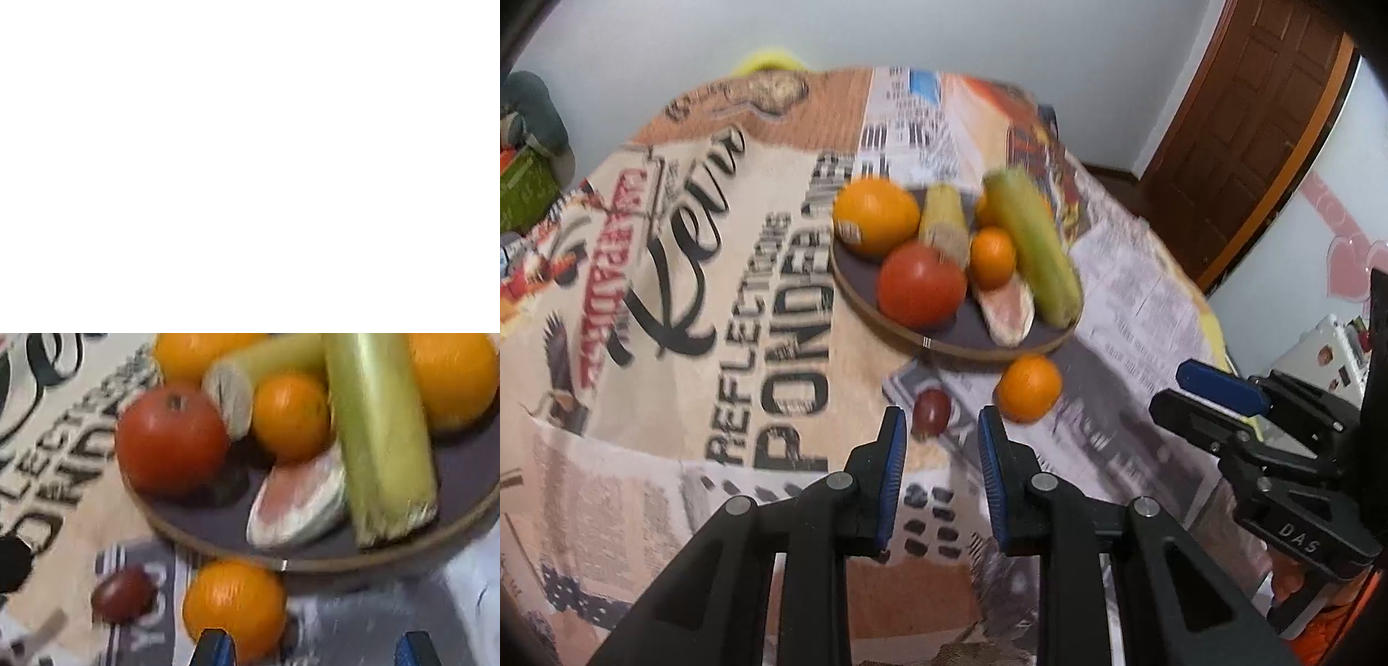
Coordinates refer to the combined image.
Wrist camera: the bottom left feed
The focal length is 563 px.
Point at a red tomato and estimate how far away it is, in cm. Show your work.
Location: (172, 437)
Endpoints: (120, 467), (220, 417)
Apparent size = sqrt((220 - 120)^2 + (467 - 417)^2) = 112 px
Real size: about 4.8 cm
Depth = focal length * real size / apparent size = 563 * 4.8 / 112 = 24.1 cm
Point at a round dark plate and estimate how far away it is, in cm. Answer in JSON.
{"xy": [327, 561], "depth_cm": 20.6}
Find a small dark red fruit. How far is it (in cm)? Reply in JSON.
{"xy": [123, 591], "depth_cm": 22.2}
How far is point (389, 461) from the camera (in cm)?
20.3
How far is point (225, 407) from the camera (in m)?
0.245
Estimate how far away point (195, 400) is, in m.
0.230
